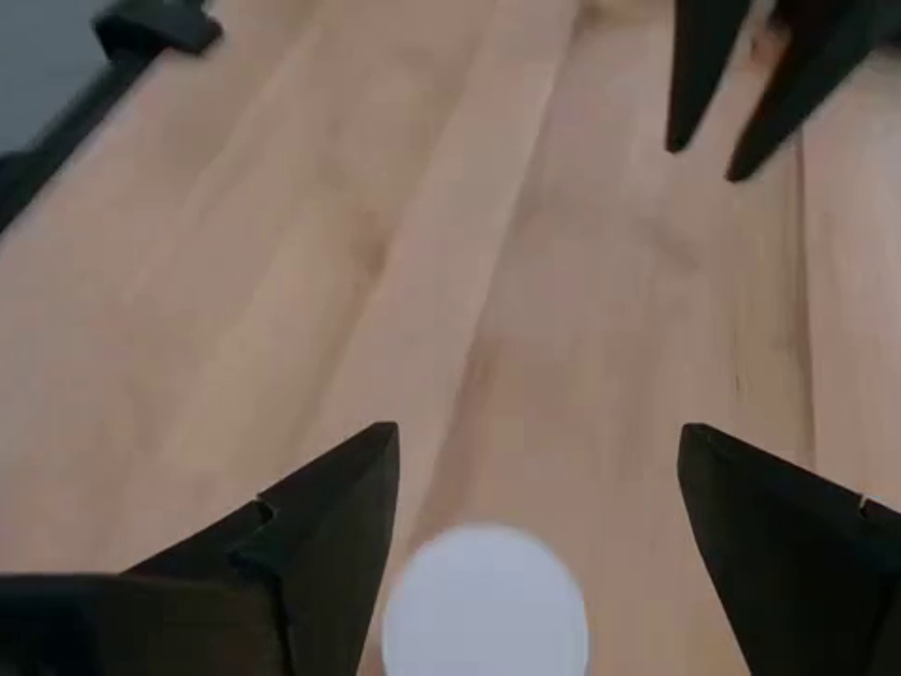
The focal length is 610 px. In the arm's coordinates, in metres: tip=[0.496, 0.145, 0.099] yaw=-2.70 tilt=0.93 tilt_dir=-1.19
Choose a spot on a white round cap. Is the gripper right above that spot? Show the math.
White round cap: pixel (487, 607)
Where the gripper would land: (517, 521)
Gap right in the picture: about -0.007 m
Gap up in the picture: about -0.020 m
Picture right, in the arm's axes = (cos(yaw), sin(yaw)) = (cos(-2.70), sin(-2.70)) = (-0.904, -0.427)
Picture up, in the arm's axes = (-sin(yaw), cos(yaw)) = (0.427, -0.904)
Move = gap right * picture right + gap up * picture up = -0.007 * (-0.904, -0.427) + (-0.020) * (0.427, -0.904) = (-0.002, 0.021) m
Target = tip + move = (0.496, 0.145) + (-0.002, 0.021) = (0.494, 0.166) m
Distance to move = sqrt((-0.002)^2 + 0.021^2) = 0.021 m
Lined up (within 0.02 m)? 0.021 >= 0.02, so no
